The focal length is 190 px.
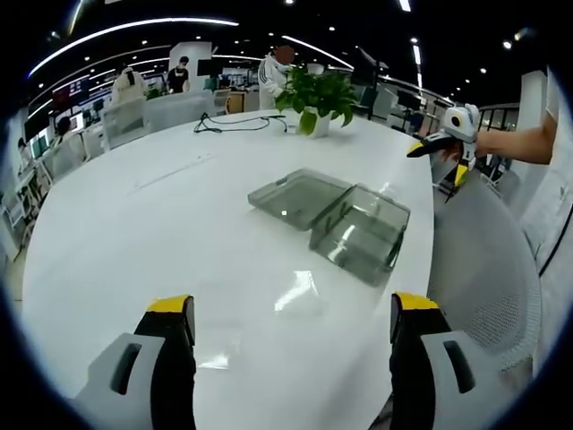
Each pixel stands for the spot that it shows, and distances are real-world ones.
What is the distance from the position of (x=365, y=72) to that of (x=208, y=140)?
1896 mm

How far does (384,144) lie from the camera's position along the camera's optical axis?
844 mm

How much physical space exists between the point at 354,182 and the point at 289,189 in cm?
19.2

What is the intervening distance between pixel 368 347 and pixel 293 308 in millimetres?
97

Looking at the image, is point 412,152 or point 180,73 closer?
point 412,152

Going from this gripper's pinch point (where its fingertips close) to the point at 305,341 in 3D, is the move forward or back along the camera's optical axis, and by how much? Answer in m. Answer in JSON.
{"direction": "forward", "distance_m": 0.043}

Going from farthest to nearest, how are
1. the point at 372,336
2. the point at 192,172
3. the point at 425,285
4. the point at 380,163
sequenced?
the point at 380,163
the point at 192,172
the point at 425,285
the point at 372,336

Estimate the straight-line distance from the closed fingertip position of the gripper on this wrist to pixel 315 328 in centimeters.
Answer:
8.6

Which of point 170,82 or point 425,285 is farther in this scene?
point 170,82

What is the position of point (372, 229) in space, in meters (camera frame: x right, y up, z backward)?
(0.142, -0.028, -0.304)

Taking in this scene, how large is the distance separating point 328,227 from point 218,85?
3826 millimetres

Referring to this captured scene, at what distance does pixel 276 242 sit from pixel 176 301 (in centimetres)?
18.8

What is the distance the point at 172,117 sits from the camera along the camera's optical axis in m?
0.859

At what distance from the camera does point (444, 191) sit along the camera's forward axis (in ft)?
7.387

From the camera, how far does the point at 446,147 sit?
29.3cm

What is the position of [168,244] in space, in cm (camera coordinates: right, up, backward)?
(-17.9, -4.5, -23.3)

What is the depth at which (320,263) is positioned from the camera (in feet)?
0.791

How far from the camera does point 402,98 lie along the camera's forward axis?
3.600 meters

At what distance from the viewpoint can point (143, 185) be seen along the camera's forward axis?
1.132ft

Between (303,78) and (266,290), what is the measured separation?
29.17 inches

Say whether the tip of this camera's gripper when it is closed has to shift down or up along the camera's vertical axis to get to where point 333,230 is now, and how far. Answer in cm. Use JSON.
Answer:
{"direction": "up", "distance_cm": 3.2}

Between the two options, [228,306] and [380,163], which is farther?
[380,163]

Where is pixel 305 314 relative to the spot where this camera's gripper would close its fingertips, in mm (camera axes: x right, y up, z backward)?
(13, -51, -68)

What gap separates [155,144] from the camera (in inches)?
22.72

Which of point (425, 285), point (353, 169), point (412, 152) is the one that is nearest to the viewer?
point (425, 285)

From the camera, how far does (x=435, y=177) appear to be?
1.093m

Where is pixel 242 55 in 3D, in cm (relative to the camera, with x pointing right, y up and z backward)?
(-134.9, 442.6, -374.5)
